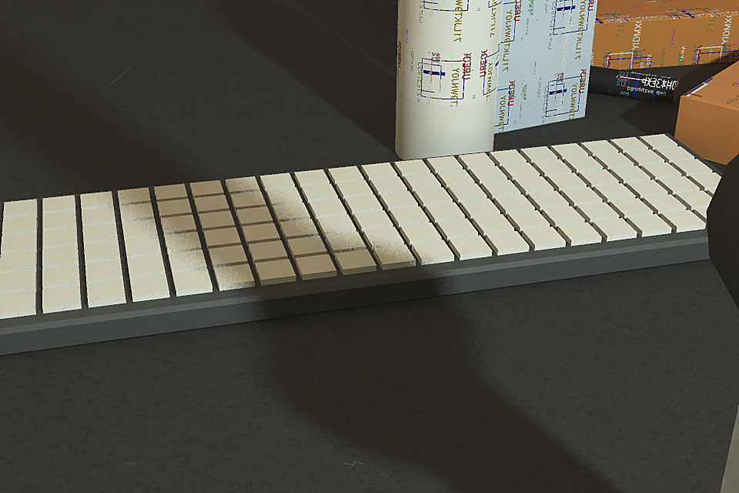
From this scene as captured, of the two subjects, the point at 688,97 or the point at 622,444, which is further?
the point at 688,97

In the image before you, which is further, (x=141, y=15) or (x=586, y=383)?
(x=141, y=15)

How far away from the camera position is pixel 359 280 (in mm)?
483

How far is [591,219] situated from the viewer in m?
0.534

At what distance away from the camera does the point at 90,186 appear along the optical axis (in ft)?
1.973

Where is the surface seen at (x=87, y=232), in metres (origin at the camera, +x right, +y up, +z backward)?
(-0.138, 0.007, -0.516)

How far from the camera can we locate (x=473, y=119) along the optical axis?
24.18 inches

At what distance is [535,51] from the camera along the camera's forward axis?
660 millimetres

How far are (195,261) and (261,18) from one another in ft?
1.479

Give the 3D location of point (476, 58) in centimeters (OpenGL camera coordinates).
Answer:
(6.1, 10.6, -59.7)

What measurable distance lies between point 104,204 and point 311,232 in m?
0.112

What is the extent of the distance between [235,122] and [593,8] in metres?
0.239

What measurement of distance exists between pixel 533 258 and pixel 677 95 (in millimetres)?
296

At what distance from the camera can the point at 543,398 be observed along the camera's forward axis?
0.429m

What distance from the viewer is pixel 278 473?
38.7 centimetres

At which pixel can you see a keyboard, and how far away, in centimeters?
(343, 238), 51.3 centimeters

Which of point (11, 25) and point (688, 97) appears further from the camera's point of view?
point (11, 25)

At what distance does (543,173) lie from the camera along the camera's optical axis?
1.912ft
